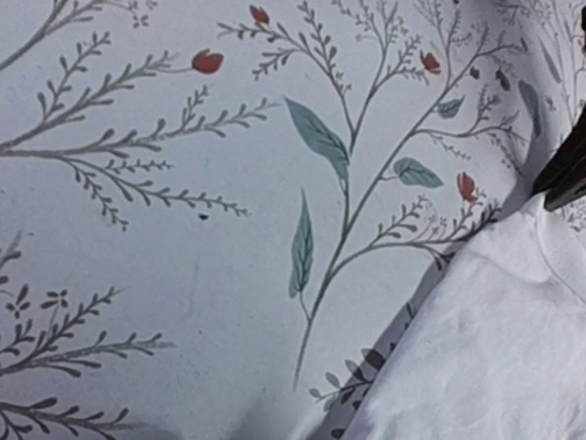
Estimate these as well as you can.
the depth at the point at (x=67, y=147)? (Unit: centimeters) It's about 9.8 centimeters away.
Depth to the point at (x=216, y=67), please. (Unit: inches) It's about 4.9 inches away.
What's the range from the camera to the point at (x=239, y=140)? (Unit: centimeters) Estimated at 12.2 centimeters.
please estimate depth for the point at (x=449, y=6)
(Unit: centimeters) About 19.7 centimeters.
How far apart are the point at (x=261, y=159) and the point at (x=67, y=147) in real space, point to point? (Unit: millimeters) roughly 51 millimeters
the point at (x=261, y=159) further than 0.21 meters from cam no
